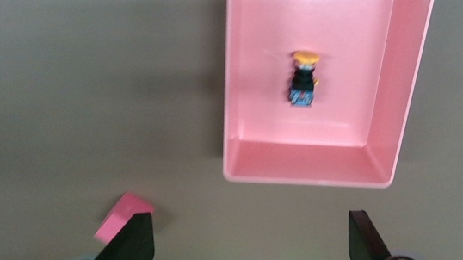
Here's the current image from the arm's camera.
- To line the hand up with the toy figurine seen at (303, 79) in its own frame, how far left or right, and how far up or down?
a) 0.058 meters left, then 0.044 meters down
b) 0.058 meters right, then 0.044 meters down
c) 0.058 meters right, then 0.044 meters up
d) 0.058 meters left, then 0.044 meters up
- c
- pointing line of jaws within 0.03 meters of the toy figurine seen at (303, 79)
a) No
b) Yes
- a
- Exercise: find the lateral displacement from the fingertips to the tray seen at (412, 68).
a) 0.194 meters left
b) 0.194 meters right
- b
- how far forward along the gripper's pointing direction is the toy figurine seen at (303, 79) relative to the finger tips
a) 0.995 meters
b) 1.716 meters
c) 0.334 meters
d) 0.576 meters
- c
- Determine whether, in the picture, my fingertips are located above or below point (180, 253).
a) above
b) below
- a
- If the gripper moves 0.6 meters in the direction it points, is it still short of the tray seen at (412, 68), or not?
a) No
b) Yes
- a
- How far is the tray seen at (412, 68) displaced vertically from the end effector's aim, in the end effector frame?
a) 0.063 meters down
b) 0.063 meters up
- b
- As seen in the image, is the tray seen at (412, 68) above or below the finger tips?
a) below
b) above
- b
